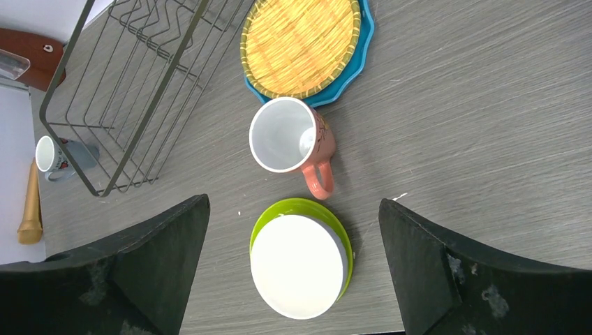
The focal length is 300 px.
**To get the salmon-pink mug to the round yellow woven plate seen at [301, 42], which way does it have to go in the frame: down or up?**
Up

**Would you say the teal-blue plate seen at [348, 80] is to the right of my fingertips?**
Yes

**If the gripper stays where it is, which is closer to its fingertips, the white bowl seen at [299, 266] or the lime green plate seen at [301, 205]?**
The white bowl

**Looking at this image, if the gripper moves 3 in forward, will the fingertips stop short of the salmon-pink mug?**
Yes

